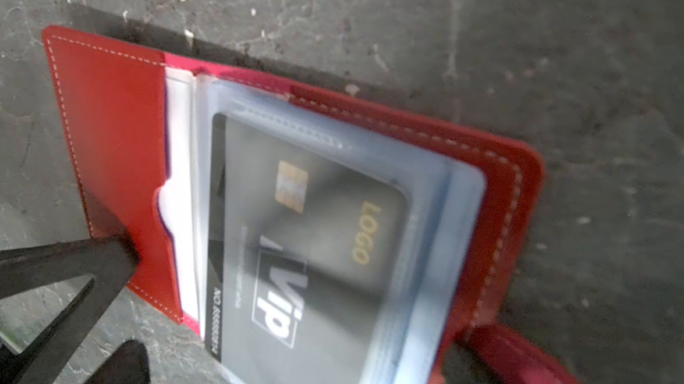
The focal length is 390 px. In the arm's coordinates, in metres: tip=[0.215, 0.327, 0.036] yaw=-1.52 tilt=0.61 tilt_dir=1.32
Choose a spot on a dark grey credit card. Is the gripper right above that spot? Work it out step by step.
Dark grey credit card: pixel (307, 222)
Going straight down, the gripper lands at: (317, 329)
Gap right in the picture: about -0.003 m
Gap up in the picture: about 0.029 m
Picture right, in the arm's axes = (cos(yaw), sin(yaw)) = (cos(-1.52), sin(-1.52)) = (0.051, -0.999)
Picture up, in the arm's axes = (-sin(yaw), cos(yaw)) = (0.999, 0.051)
Move = gap right * picture right + gap up * picture up = -0.003 * (0.051, -0.999) + 0.029 * (0.999, 0.051) = (0.029, 0.004) m
Goal = tip + move = (0.215, 0.327) + (0.029, 0.004) = (0.244, 0.331) m
Length of the move = sqrt(0.029^2 + 0.004^2) = 0.029 m
Lined up (within 0.02 m)? 0.029 >= 0.02, so no
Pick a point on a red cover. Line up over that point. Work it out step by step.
Red cover: pixel (109, 74)
Going straight down, the gripper lands at: (317, 329)
Gap right in the picture: about -0.081 m
Gap up in the picture: about 0.057 m
Picture right, in the arm's axes = (cos(yaw), sin(yaw)) = (cos(-1.52), sin(-1.52)) = (0.051, -0.999)
Picture up, in the arm's axes = (-sin(yaw), cos(yaw)) = (0.999, 0.051)
Move = gap right * picture right + gap up * picture up = -0.081 * (0.051, -0.999) + 0.057 * (0.999, 0.051) = (0.053, 0.084) m
Goal = tip + move = (0.215, 0.327) + (0.053, 0.084) = (0.268, 0.411) m
Length of the move = sqrt(0.053^2 + 0.084^2) = 0.099 m
Already lined up (within 0.02 m)? 0.099 >= 0.02, so no
